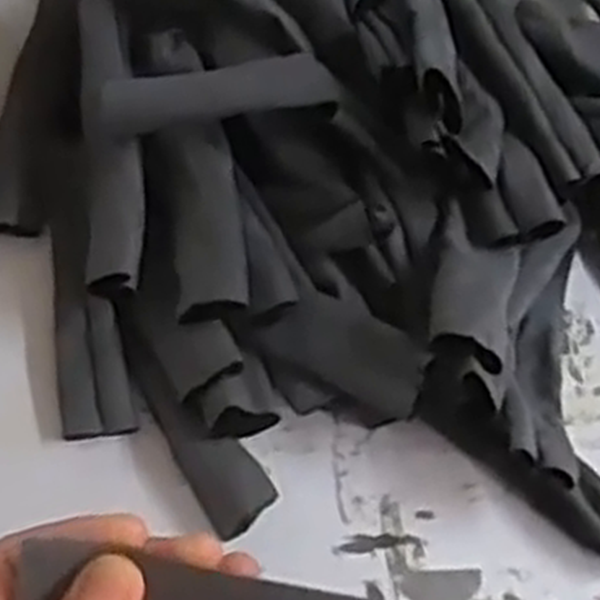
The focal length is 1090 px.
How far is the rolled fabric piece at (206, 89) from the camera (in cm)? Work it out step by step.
Edge pixels: (97, 112), (334, 78)
True size ≈ 12.6 cm
Size in pixels = √((334 − 97)² + (112 − 78)²) = 239 px
Distance from the camera = focal length × true size / size in pixels = 1090 × 12.6 / 239 = 57.5 cm
